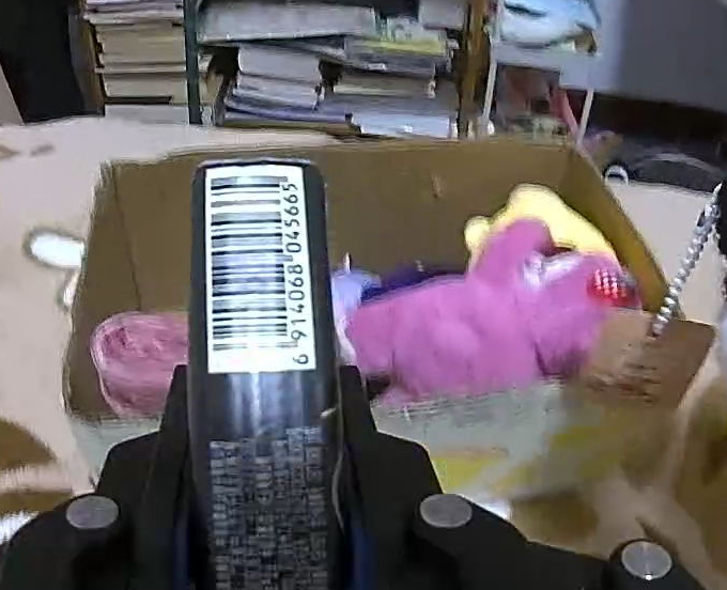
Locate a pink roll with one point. (133, 354)
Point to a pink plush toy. (469, 322)
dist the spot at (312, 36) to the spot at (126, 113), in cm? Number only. 36.4
